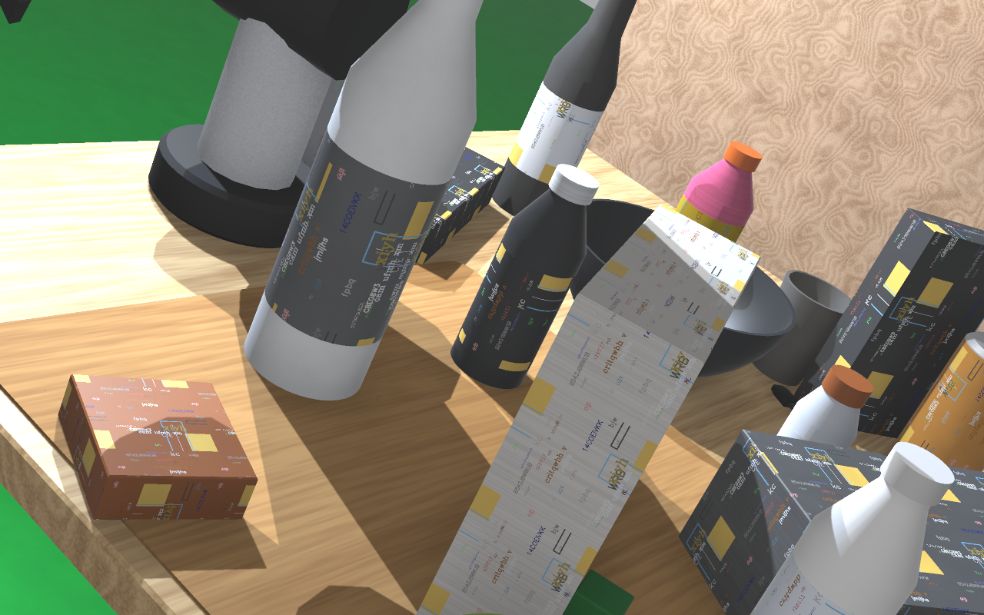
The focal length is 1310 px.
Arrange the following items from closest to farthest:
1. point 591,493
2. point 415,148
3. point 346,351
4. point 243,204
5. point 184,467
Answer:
point 591,493 → point 184,467 → point 415,148 → point 346,351 → point 243,204

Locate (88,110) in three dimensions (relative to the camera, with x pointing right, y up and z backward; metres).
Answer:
(-0.858, 0.419, -2.791)

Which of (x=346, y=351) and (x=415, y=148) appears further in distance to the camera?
(x=346, y=351)

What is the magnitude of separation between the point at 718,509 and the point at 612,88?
0.467m

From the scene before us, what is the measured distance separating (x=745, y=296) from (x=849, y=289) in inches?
9.61

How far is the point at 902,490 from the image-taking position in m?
0.593

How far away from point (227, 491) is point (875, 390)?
598mm

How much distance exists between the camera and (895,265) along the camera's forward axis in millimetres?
1004

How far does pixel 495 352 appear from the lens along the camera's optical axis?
34.24 inches

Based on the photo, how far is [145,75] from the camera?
3.082 metres

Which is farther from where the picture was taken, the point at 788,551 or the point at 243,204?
the point at 243,204

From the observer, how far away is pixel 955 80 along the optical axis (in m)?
1.195

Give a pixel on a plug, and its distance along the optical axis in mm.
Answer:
(784,396), 1054 mm

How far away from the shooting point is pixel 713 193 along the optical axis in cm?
110.8

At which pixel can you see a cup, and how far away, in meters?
[807, 327], 1.062 meters

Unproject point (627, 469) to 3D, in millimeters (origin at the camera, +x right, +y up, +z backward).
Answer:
(59, -70, -571)

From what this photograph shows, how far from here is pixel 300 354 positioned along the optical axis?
764mm

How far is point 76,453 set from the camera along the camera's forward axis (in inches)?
25.22

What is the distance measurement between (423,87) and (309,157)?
34.8 cm
